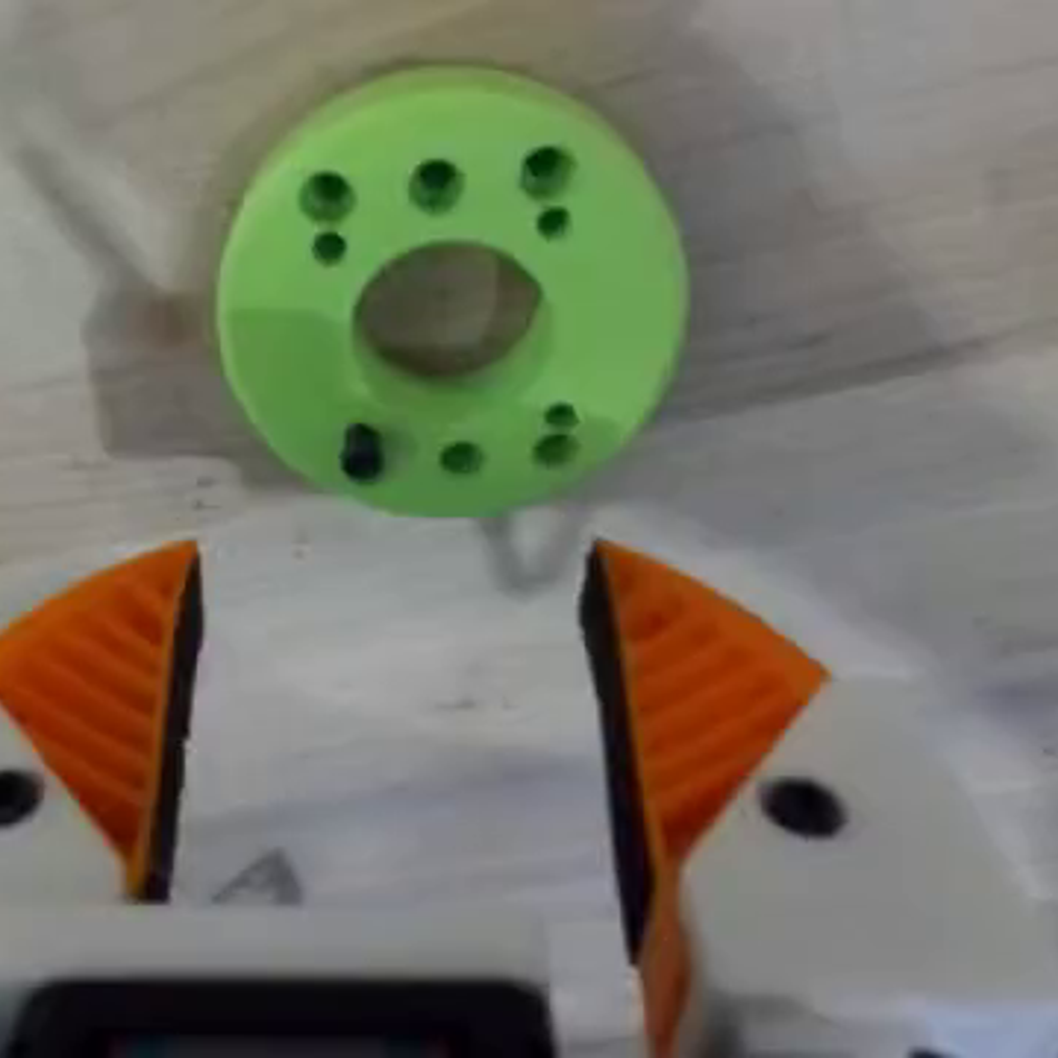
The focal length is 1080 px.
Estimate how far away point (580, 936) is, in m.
0.355
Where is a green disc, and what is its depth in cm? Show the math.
Position in the image: (456, 157)
Edges: (218, 292), (686, 292)
Apparent size = 686 - 218 = 468 px
Real size ~ 8.6 cm
Depth = focal length * real size / apparent size = 1080 * 8.6 / 468 = 19.8 cm
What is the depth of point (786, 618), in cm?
27.0
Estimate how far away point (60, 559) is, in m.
0.264
